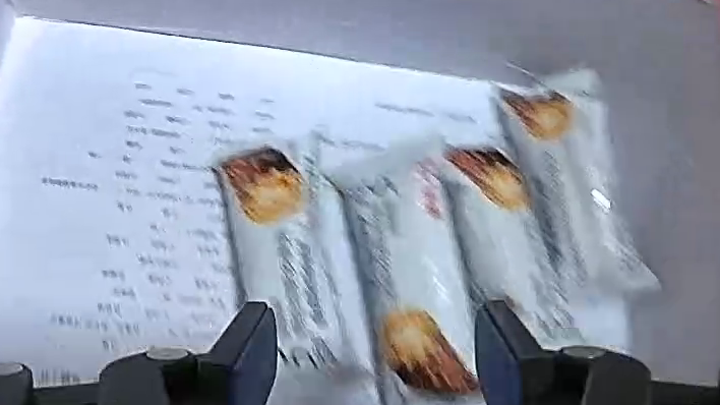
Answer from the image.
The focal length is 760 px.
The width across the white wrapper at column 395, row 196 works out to 3.7cm.
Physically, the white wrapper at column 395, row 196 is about 9.5cm in length.
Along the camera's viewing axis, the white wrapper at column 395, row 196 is 28.5cm out.
